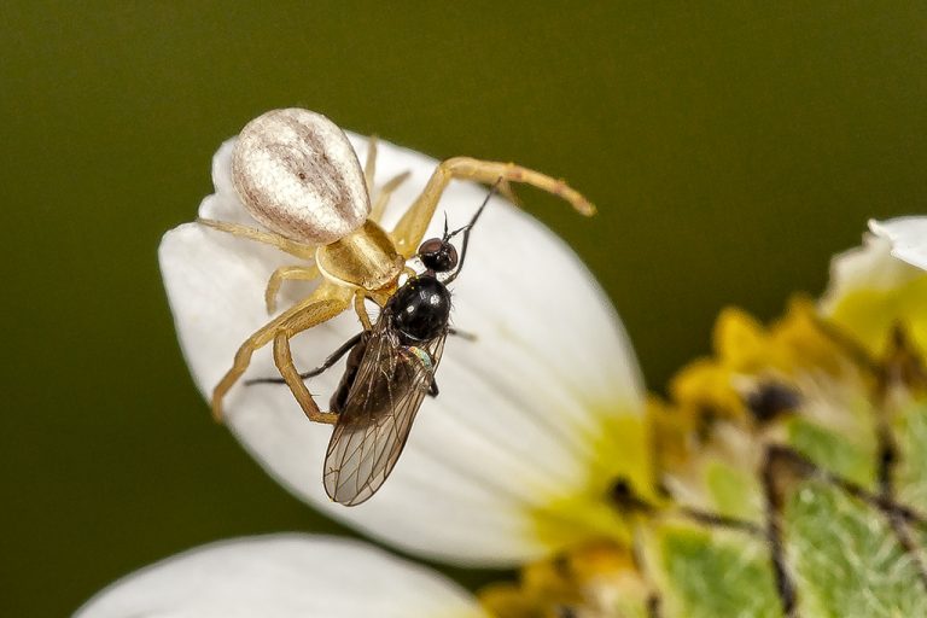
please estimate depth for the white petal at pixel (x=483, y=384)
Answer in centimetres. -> 5.8 centimetres.
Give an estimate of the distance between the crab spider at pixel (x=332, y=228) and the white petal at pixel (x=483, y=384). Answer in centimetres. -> 0.5 centimetres.
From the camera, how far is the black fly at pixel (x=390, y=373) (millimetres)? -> 56 millimetres.
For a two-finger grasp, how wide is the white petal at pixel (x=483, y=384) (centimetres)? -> 0.8 centimetres.
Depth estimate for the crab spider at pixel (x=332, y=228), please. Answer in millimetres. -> 56 millimetres.
